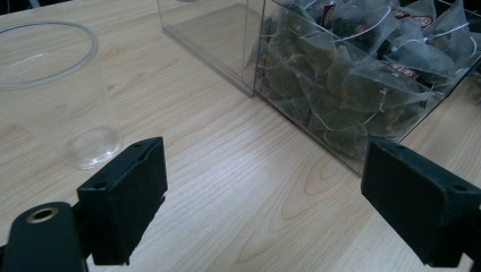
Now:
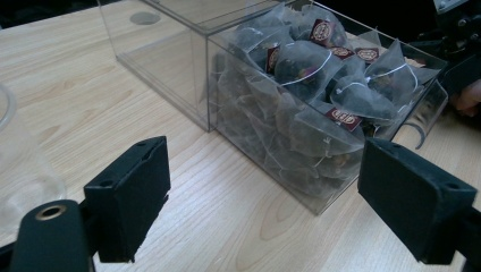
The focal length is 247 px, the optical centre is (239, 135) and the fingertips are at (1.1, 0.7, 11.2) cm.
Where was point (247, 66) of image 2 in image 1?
[304, 22]
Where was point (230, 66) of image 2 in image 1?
[283, 27]
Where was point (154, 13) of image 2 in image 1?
out of view
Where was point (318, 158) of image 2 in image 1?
[369, 114]
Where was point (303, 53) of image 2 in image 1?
[360, 10]
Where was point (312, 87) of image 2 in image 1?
[367, 45]
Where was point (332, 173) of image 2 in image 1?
[383, 131]
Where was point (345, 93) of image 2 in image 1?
[401, 50]
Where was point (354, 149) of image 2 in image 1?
[412, 99]
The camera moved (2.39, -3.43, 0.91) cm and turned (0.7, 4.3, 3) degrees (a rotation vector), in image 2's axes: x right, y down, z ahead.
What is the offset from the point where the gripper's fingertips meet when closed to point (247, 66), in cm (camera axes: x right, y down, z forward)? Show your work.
In image 1: (304, 22)
Lens distortion: small
Without the rotation = (304, 22) rotated by (-0.7, -4.3, -3) degrees = (278, 25)
Disparity in y = 25 − 66 = -41 px
Pixels from centre = 25 − 135 = -110 px
Depth = (focal length × move down − pixels from centre × move ahead) ÷ disparity = (247 × (-3.43) − (-110) × 0.91) ÷ (-41) = (-847.21 − (-100.1)) ÷ (-41) = -747.11 ÷ (-41) = 18.2 cm
Right of the camera = (x − centre x) × depth ÷ focal length = (247 − 239) × 18.2 ÷ 247 = 0.6 cm
Down from the camera = (y − centre y) × depth ÷ focal length = (66 − 135) × 18.2 ÷ 247 = -5.1 cm
From the fingertips = (right, down, depth) − fingertips = (0.6, -5.1, 18.2) − (1.1, 0.7, 11.2) = (-0.5, -5.8, 7.0) cm
Would closing now pinch that exact spot? no
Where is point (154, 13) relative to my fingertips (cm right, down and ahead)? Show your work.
In image 1: out of view, so can't triangulate
Depth by eye ≈ 20.9 cm
Right of the camera ≈ -7.2 cm
Down from the camera ≈ -10.5 cm
From the fingertips = (right, down, depth) − fingertips = (-7.2, -10.5, 20.9) − (1.1, 0.7, 11.2) = (-8.3, -11.2, 9.7) cm
Would closing now pinch that exact spot? no
